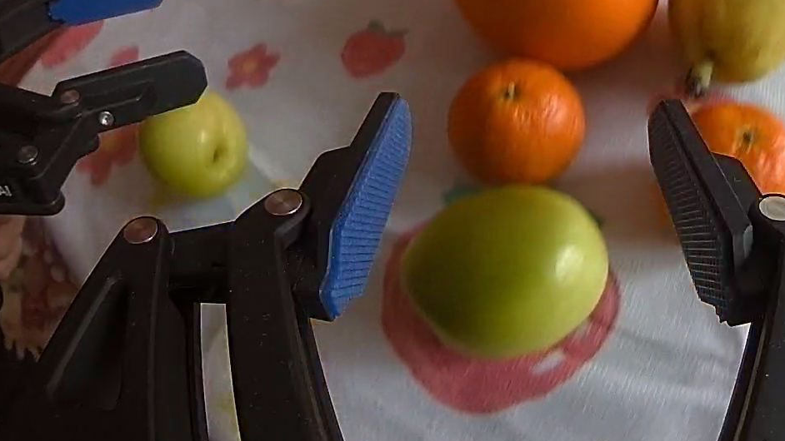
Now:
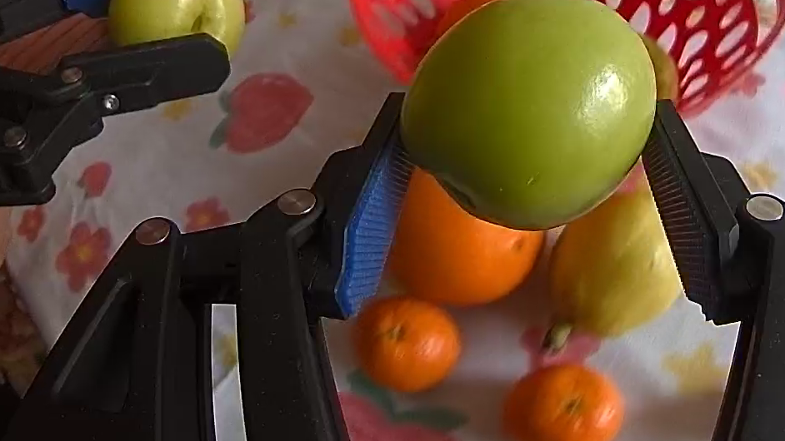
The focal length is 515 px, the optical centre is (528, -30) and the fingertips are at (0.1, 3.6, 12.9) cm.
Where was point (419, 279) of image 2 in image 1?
[528, 29]
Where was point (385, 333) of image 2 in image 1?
[498, 94]
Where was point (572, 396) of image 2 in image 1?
[745, 128]
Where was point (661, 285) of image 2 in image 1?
out of view
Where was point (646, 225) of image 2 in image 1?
out of view
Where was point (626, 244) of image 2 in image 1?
out of view
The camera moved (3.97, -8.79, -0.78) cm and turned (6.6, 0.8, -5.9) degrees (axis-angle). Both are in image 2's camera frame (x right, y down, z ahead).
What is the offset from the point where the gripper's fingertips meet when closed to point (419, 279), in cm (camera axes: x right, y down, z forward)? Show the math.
Same point in image 1: (528, 29)
Lens distortion: too large to triangulate
Depth ≈ 18.3 cm
Right of the camera ≈ -4.5 cm
Down from the camera ≈ 12.9 cm
Offset = (right, down, depth) - fingertips = (-4.5, 12.9, 18.3) - (0.1, 3.6, 12.9) = (-4.6, 9.3, 5.4) cm
Between the fingers? no
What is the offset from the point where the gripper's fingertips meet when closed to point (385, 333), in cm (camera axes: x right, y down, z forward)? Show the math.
Same point in image 1: (498, 94)
Lens distortion: too large to triangulate
Depth ≈ 16.1 cm
Right of the camera ≈ -5.7 cm
Down from the camera ≈ 14.4 cm
Offset = (right, down, depth) - fingertips = (-5.7, 14.4, 16.1) - (0.1, 3.6, 12.9) = (-5.8, 10.8, 3.2) cm
Between the fingers? no
